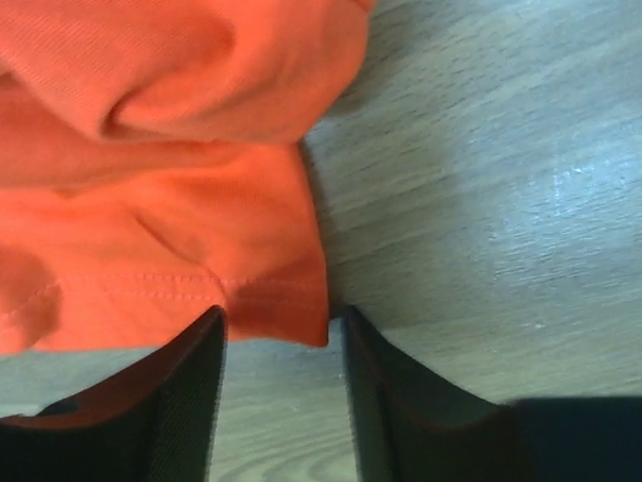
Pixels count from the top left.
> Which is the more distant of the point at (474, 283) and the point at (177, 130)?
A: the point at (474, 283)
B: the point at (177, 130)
A
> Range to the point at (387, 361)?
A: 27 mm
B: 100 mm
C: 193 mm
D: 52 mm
B
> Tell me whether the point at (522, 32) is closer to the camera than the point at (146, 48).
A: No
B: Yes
A
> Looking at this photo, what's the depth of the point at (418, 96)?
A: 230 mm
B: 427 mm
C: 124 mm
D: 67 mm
C
